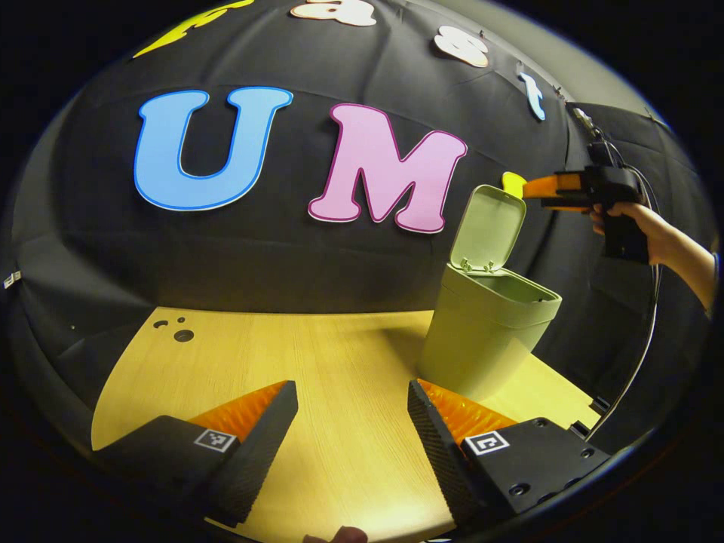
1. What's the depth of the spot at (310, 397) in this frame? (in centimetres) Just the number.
37.9
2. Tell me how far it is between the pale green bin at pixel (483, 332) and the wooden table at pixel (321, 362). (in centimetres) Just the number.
33.6
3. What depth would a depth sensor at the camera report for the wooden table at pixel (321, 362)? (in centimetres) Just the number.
48.3
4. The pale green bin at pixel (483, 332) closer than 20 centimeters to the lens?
no
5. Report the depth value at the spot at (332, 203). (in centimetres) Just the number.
50.2
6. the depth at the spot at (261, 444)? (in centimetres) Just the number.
7.0
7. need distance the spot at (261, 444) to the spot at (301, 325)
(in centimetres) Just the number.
55.1
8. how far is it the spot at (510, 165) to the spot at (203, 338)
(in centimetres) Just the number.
101.9
